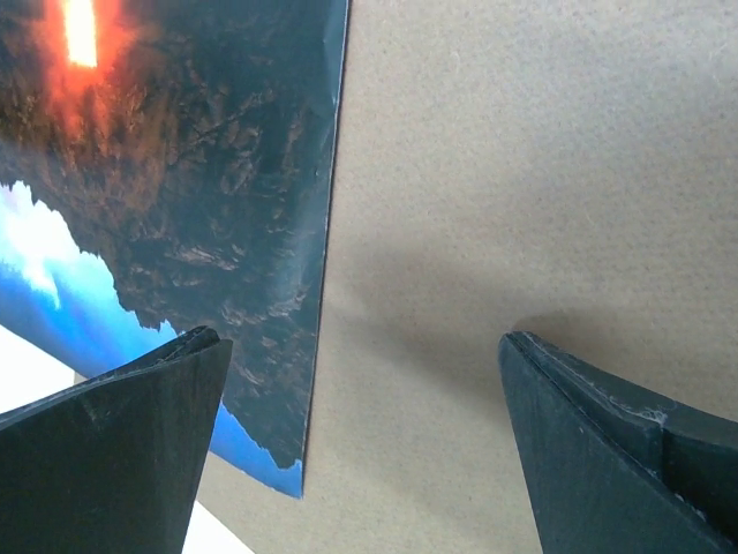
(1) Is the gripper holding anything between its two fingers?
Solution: No, nothing is held.
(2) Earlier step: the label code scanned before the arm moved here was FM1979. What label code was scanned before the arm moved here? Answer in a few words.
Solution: FM1979
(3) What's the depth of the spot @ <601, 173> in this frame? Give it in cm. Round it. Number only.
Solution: 13
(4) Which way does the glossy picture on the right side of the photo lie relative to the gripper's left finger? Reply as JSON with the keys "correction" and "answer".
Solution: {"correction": "The glossy picture is on the left side of the photo, not the right.", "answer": "It extends above the left finger and is partly hidden behind it."}
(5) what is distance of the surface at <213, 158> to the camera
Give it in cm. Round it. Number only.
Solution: 20
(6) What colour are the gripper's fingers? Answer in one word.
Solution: Black
